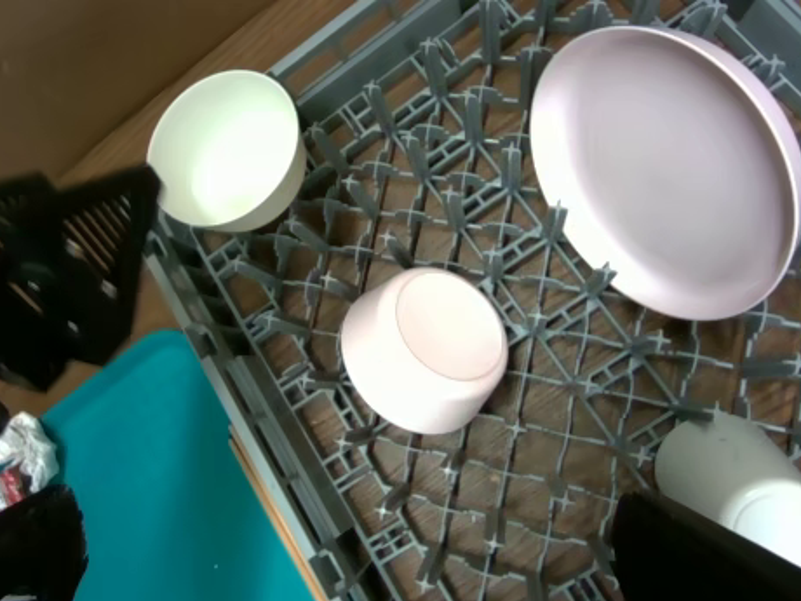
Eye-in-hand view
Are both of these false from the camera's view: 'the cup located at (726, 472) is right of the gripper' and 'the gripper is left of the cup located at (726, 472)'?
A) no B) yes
A
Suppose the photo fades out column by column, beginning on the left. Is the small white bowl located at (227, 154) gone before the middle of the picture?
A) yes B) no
A
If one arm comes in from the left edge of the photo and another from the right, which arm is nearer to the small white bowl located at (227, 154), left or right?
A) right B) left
B
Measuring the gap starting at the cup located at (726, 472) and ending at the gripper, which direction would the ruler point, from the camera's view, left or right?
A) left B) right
A
